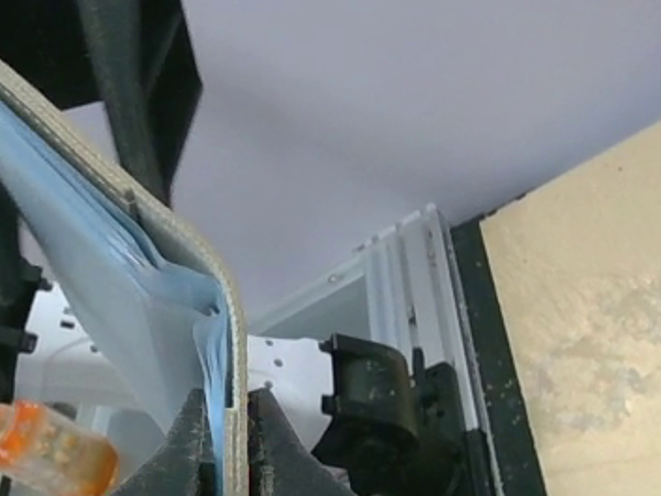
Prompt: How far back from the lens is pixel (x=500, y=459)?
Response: 551 mm

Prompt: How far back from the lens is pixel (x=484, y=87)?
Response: 669 mm

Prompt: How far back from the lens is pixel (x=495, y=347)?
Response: 620 mm

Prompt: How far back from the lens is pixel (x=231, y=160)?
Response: 717 mm

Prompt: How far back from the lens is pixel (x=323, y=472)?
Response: 96 mm

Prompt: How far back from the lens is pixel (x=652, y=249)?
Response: 581 mm

